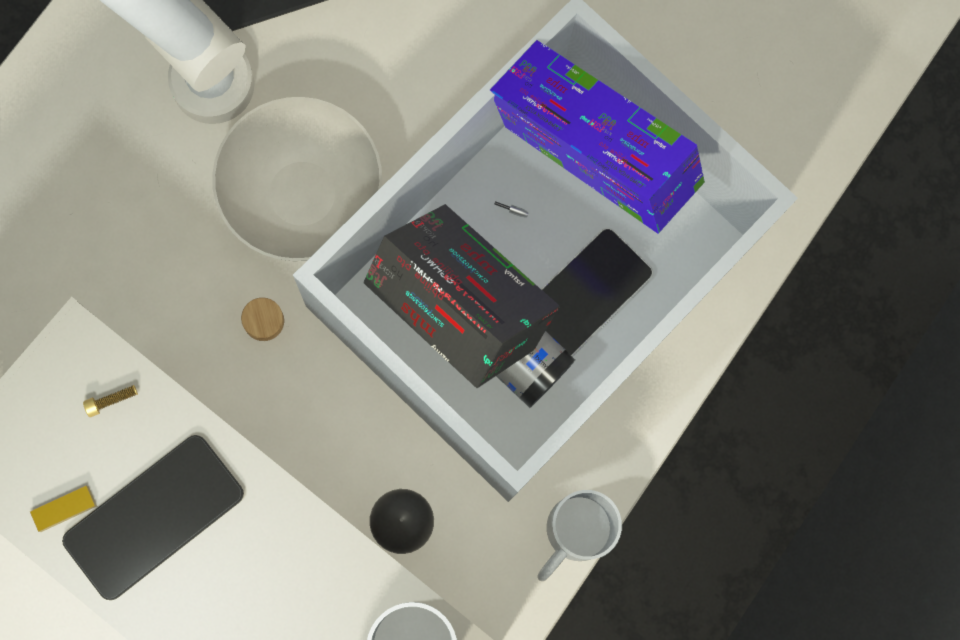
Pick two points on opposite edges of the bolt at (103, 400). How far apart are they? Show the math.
Real span ≈ 4.6 cm
Endpoints: (85, 410), (134, 385)
Span in the image = √((134 − 85)² + (410 − 385)²) = 55 px
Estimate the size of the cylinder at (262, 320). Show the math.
Real span ≈ 4.6 cm
Endpoints: (262, 297), (262, 340)
Span in the image = 340 − 297 = 43 px
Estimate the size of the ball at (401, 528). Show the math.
Real span ≈ 6.4 cm
Endpoints: (401, 489), (401, 553)
Span in the image = 553 − 489 = 64 px
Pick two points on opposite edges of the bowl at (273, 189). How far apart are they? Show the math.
Real span ≈ 17.4 cm
Endpoints: (232, 231), (349, 114)
Span in the image = √((349 − 232)² + (231 − 114)²) = 165 px
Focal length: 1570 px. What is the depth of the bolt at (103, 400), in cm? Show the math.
Depth = focal length × real span ÷ span in the image = 1570 × 4.6 ÷ 55 = 131.3 cm
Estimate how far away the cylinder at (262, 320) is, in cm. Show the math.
Depth = focal length × real span ÷ span in the image = 1570 × 4.6 ÷ 43 = 168.0 cm
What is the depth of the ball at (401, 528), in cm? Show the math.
Depth = focal length × real span ÷ span in the image = 1570 × 6.4 ÷ 64 = 157.0 cm
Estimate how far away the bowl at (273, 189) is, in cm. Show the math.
Depth = focal length × real span ÷ span in the image = 1570 × 17.4 ÷ 165 = 165.6 cm
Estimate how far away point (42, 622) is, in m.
1.61
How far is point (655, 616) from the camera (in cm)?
256.7
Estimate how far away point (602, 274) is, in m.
1.69
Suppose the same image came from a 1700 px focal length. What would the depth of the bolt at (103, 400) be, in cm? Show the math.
Depth = focal length × real span ÷ span in the image = 1700 × 4.6 ÷ 55 = 142.2 cm
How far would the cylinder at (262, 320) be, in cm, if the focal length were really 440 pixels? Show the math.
Depth = focal length × real span ÷ span in the image = 440 × 4.6 ÷ 43 = 47.1 cm
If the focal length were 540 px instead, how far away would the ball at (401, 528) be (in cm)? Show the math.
Depth = focal length × real span ÷ span in the image = 540 × 6.4 ÷ 64 = 54.0 cm
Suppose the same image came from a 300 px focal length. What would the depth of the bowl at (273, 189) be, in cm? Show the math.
Depth = focal length × real span ÷ span in the image = 300 × 17.4 ÷ 165 = 31.6 cm
